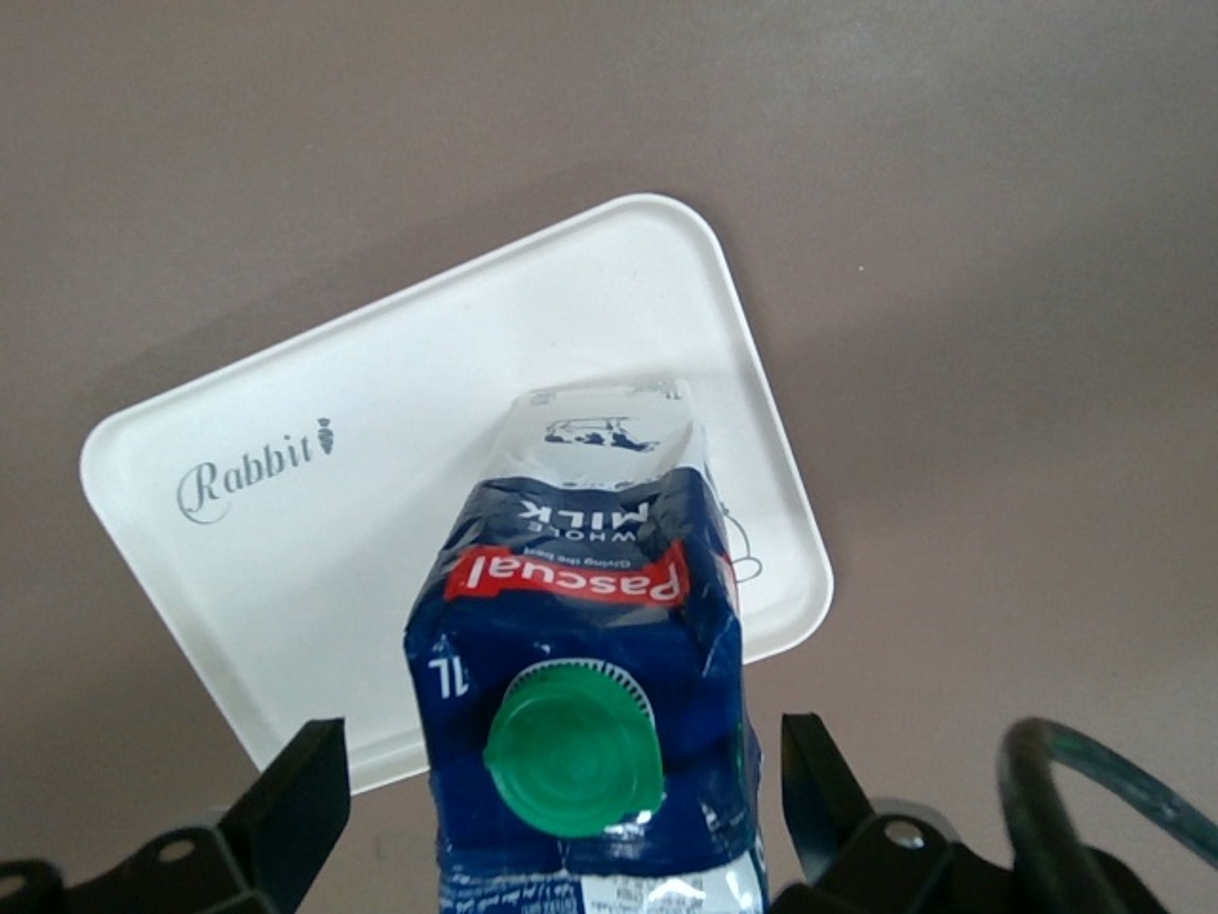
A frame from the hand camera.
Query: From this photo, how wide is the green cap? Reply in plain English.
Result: The real-world width of the green cap is close to 33 millimetres.
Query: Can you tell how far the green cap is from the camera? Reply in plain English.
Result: The camera is separated from the green cap by 137 millimetres.
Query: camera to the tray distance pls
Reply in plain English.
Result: The distance from the camera to the tray comes out to 346 millimetres.
